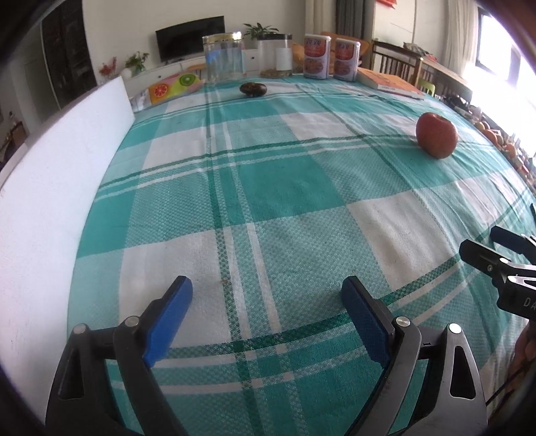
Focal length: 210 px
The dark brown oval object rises 2.3 cm from the table.
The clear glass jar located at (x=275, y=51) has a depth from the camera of 35.3 cm.
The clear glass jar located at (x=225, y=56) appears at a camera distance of 33.2 cm.
